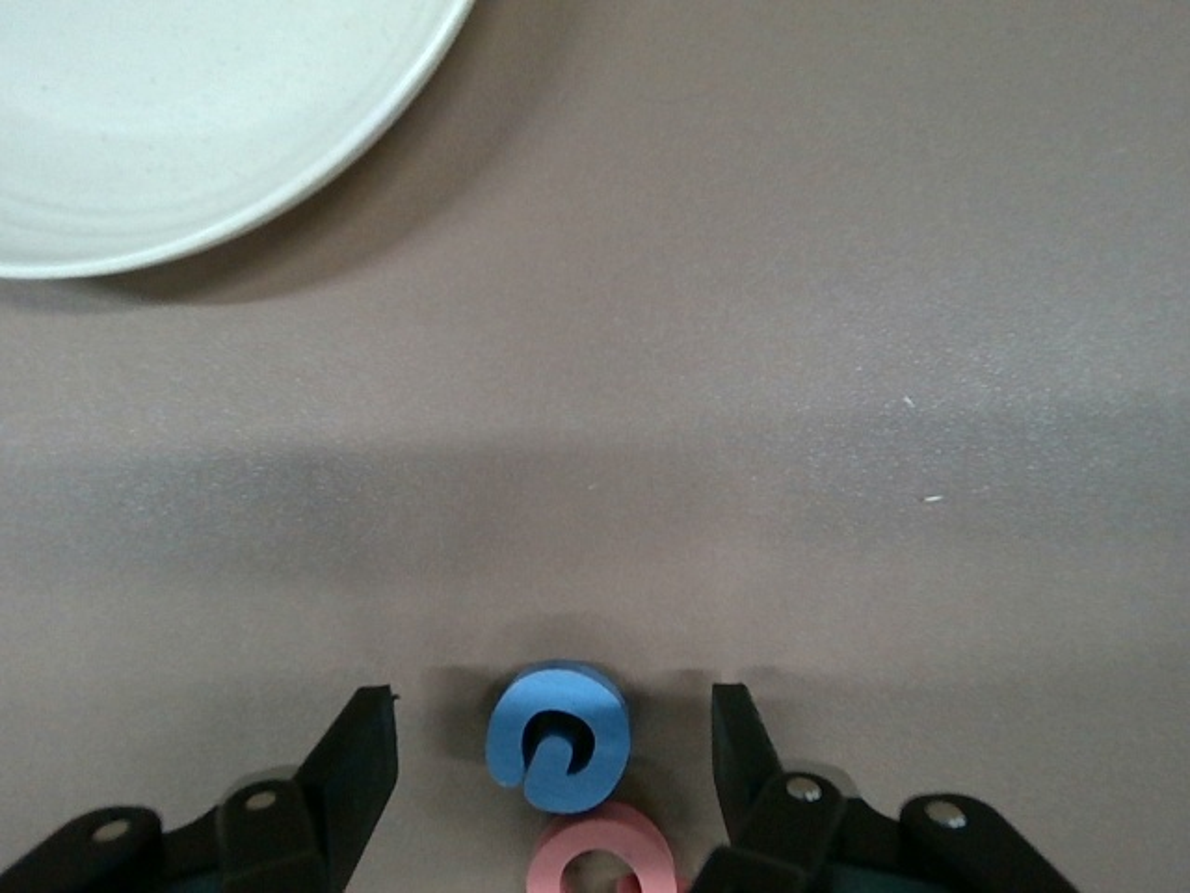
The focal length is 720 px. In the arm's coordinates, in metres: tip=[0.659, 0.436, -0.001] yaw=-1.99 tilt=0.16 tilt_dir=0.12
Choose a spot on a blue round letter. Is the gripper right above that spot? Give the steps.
Blue round letter: at (556, 735)
Where the gripper would land: (552, 711)
Gap right in the picture ≈ 0.002 m
Gap up in the picture ≈ -0.004 m
Picture right, in the arm's axes = (cos(yaw), sin(yaw)) = (cos(-1.99), sin(-1.99)) = (-0.407, -0.913)
Picture up, in the arm's axes = (-sin(yaw), cos(yaw)) = (0.913, -0.407)
Move = gap right * picture right + gap up * picture up = 0.002 * (-0.407, -0.913) + (-0.004) * (0.913, -0.407) = (-0.004, 0.000) m
New position = tip + move = (0.659, 0.436) + (-0.004, 0.000) = (0.655, 0.436) m
Length of the move = sqrt((-0.004)^2 + 0.000^2) = 0.004 m
Lined up (within 0.02 m)? 0.004 < 0.02, so yes
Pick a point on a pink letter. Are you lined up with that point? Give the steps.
Pink letter: at (603, 856)
Where the gripper would land: (552, 711)
Gap right in the picture ≈ 0.012 m
Gap up in the picture ≈ -0.033 m
Picture right, in the arm's axes = (cos(yaw), sin(yaw)) = (cos(-1.99), sin(-1.99)) = (-0.407, -0.913)
Picture up, in the arm's axes = (-sin(yaw), cos(yaw)) = (0.913, -0.407)
Move = gap right * picture right + gap up * picture up = 0.012 * (-0.407, -0.913) + (-0.033) * (0.913, -0.407) = (-0.035, 0.002) m
New position = tip + move = (0.659, 0.436) + (-0.035, 0.002) = (0.624, 0.438) m
Length of the move = sqrt((-0.035)^2 + 0.002^2) = 0.035 m
Lined up (within 0.02 m)? 0.035 >= 0.02, so no
